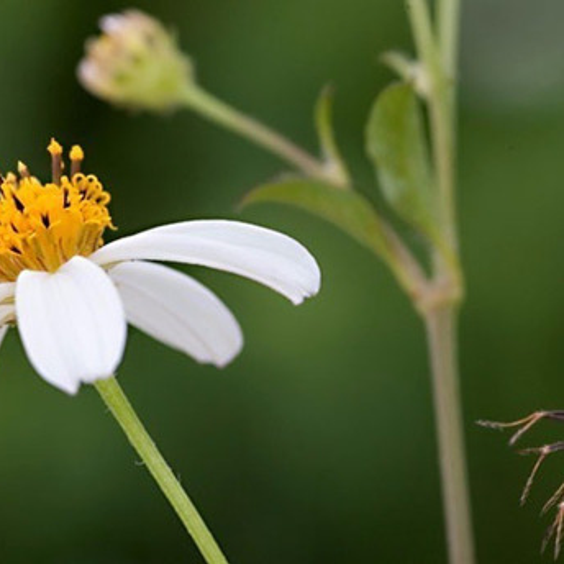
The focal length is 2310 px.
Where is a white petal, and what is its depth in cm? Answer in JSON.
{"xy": [225, 253], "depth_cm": 13.1}
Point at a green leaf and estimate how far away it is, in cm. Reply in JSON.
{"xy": [402, 156], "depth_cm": 16.5}
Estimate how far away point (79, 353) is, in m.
0.125
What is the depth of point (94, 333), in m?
0.126
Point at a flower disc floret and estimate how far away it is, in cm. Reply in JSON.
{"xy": [31, 220], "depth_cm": 14.4}
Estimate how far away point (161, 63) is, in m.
0.204
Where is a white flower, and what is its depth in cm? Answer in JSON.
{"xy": [63, 304], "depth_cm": 13.0}
